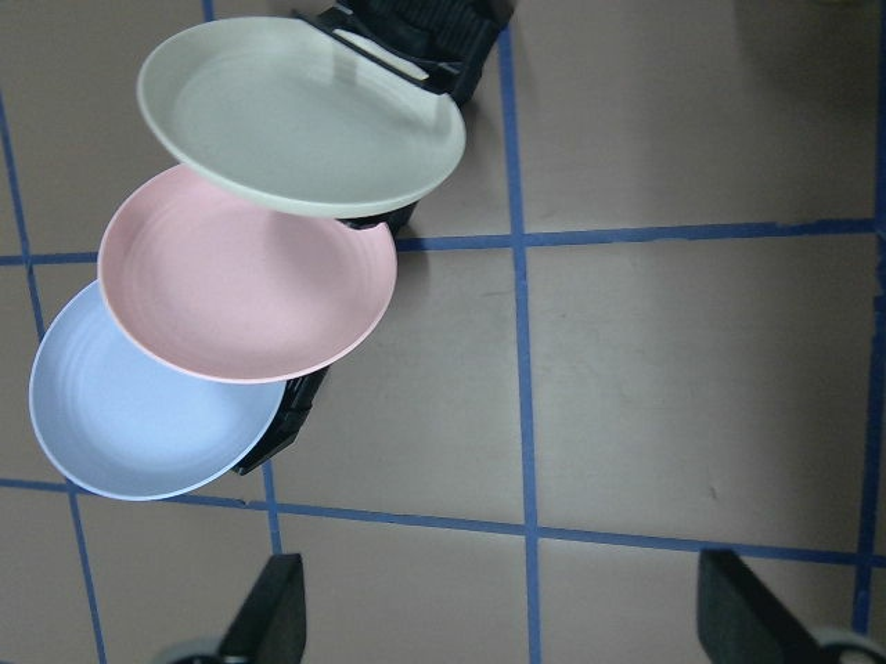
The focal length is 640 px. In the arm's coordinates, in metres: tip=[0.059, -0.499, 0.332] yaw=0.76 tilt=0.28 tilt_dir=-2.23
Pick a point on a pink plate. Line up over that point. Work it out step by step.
Pink plate: at (241, 291)
Spot straight below the gripper: (591, 341)
Error right in the picture: about -0.240 m
Error up in the picture: about 0.045 m
Picture right, in the arm's axes = (cos(yaw), sin(yaw)) = (cos(0.76), sin(0.76)) = (0.725, 0.689)
Picture up, in the arm's axes = (-sin(yaw), cos(yaw)) = (-0.689, 0.725)
Move = error right * picture right + error up * picture up = -0.240 * (0.725, 0.689) + 0.045 * (-0.689, 0.725) = (-0.205, -0.133) m
Goal = tip + move = (0.059, -0.499) + (-0.205, -0.133) = (-0.146, -0.632) m
Length of the move = sqrt((-0.205)^2 + (-0.133)^2) = 0.244 m
Already lined up (within 0.02 m)? 0.244 >= 0.02, so no
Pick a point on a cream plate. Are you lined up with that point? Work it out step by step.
Cream plate: at (298, 116)
Spot straight below the gripper: (591, 341)
Error right in the picture: about -0.182 m
Error up in the picture: about 0.159 m
Picture right, in the arm's axes = (cos(yaw), sin(yaw)) = (cos(0.76), sin(0.76)) = (0.725, 0.689)
Picture up, in the arm's axes = (-sin(yaw), cos(yaw)) = (-0.689, 0.725)
Move = error right * picture right + error up * picture up = -0.182 * (0.725, 0.689) + 0.159 * (-0.689, 0.725) = (-0.242, -0.010) m
Goal = tip + move = (0.059, -0.499) + (-0.242, -0.010) = (-0.183, -0.509) m
Length of the move = sqrt((-0.242)^2 + (-0.010)^2) = 0.242 m
Lined up (within 0.02 m)? 0.242 >= 0.02, so no
